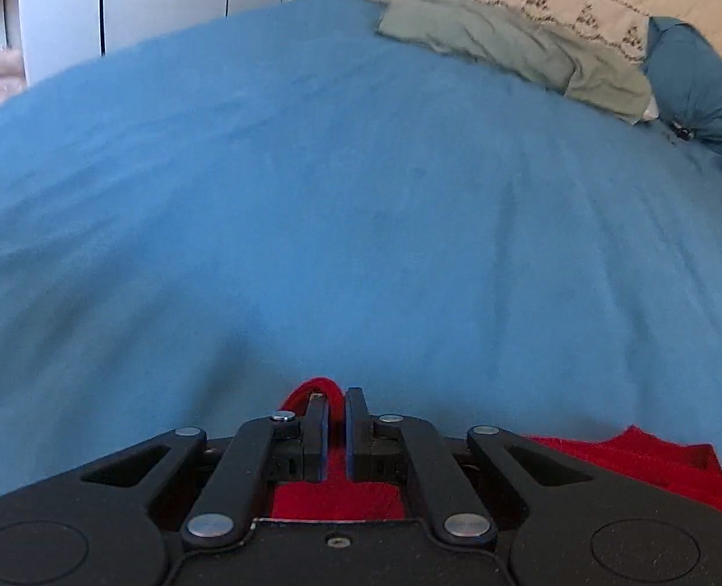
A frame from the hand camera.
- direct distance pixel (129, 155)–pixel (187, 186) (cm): 7.2
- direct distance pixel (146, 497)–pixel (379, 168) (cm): 32.6
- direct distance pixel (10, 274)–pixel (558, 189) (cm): 47.1
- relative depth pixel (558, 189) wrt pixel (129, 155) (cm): 10.7
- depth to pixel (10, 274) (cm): 19.1
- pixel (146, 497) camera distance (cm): 6.3
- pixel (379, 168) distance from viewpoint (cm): 35.3
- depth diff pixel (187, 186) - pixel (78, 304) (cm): 8.9
